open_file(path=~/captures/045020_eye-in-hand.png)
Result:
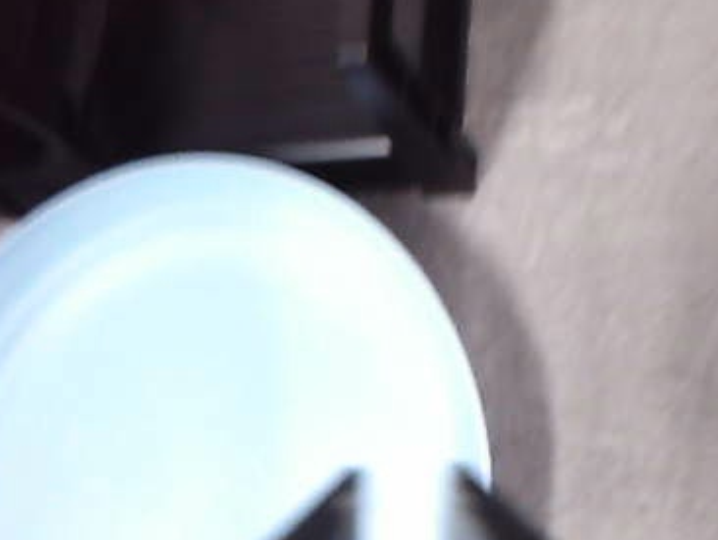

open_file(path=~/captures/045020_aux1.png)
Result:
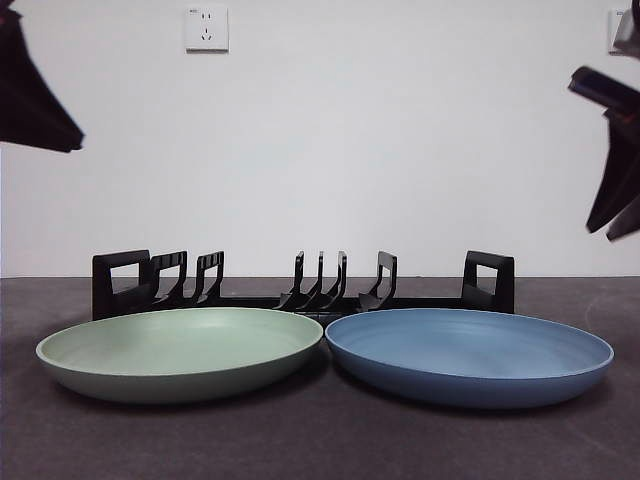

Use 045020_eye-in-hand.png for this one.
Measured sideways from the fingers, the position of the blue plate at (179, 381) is 70 mm to the left.
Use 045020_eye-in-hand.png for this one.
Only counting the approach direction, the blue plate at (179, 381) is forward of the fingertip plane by 132 mm.
